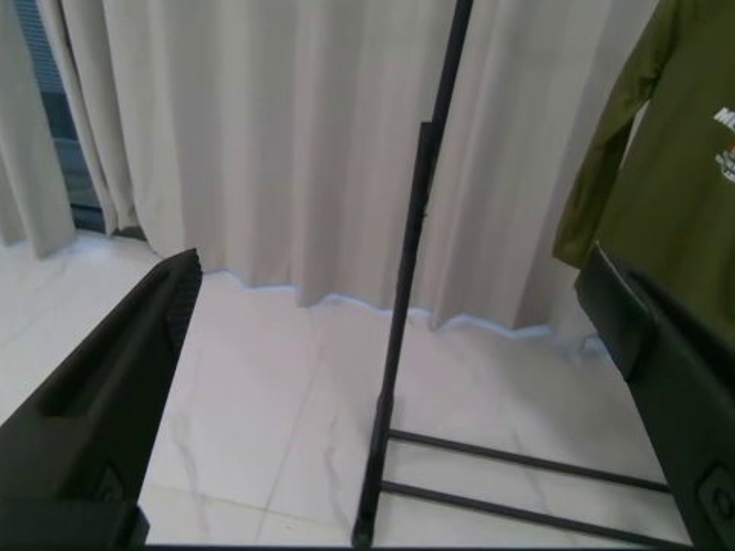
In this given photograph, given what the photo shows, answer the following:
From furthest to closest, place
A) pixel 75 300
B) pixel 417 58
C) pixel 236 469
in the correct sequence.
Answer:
pixel 75 300 > pixel 417 58 > pixel 236 469

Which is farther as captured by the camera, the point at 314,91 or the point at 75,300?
the point at 75,300

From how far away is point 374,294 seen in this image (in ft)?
5.215

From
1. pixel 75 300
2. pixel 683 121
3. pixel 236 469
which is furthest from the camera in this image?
pixel 75 300

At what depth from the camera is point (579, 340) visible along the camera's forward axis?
145.8 centimetres

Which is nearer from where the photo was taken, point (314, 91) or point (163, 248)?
point (314, 91)

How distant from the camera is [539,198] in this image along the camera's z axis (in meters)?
1.342

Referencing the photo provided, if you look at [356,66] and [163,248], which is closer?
[356,66]

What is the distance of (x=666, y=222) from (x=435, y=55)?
691 mm

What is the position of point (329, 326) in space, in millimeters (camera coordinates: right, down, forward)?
(-114, 156, 1497)

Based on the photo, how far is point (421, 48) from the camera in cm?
119.7

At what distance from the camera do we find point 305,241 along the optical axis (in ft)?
4.807

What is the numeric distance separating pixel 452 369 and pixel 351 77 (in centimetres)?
83.3

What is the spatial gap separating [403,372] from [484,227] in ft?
1.558

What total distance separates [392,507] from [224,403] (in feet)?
1.542

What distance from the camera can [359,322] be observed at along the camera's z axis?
1.537 m

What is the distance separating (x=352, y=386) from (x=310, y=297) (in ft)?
1.222

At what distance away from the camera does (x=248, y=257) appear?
156.9 cm

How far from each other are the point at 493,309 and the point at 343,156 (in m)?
0.657

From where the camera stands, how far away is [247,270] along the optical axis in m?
1.596

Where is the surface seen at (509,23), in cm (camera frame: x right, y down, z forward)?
(32.3, -57.6, 114.2)

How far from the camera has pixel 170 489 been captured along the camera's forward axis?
0.983 m

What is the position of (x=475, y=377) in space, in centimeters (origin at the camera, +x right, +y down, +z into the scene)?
(29.7, 28.2, 138.0)
